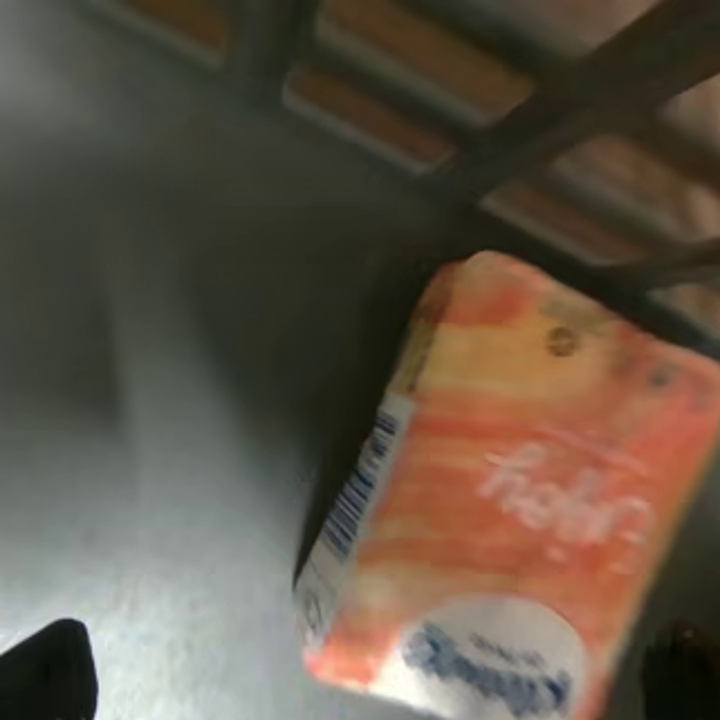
In reality, the orange packet is 5.2 cm wide.
